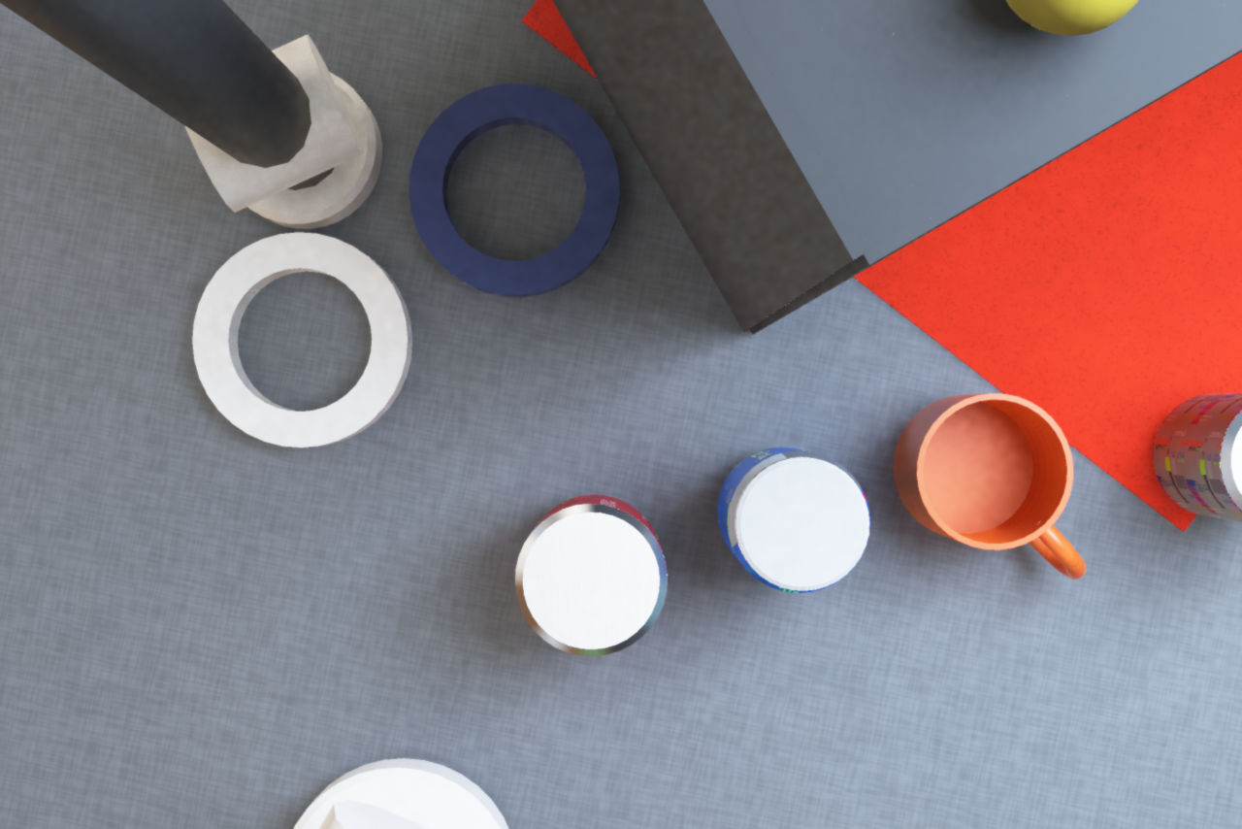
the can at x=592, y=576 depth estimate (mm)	906
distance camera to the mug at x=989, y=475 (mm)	1012
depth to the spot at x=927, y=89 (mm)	537
